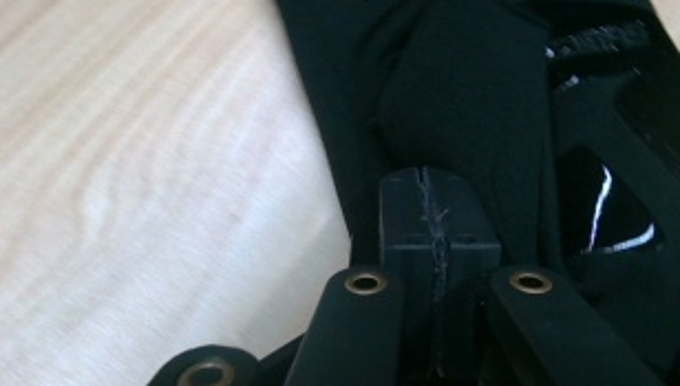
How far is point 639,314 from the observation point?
94mm

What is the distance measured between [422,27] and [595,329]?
94 mm

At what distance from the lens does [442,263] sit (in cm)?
8.1

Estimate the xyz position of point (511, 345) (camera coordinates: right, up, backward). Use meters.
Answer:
(0.024, -0.021, -0.063)

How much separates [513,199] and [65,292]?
0.338 feet

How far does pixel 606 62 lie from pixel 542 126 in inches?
1.20

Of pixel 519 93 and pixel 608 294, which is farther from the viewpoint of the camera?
pixel 519 93

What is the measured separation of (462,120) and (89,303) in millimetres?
96

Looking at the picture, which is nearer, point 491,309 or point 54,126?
point 491,309

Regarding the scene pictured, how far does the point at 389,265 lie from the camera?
8.2cm

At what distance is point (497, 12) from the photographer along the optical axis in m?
0.131

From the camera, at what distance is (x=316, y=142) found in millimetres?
122

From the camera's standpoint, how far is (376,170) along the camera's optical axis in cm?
10.9

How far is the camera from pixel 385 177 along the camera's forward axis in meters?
0.108

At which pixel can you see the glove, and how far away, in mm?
(471,84), 120 mm

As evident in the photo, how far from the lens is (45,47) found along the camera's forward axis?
0.136 m

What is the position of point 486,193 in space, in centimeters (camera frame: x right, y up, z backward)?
(3.3, 0.0, -10.6)

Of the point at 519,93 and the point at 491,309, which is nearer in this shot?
the point at 491,309
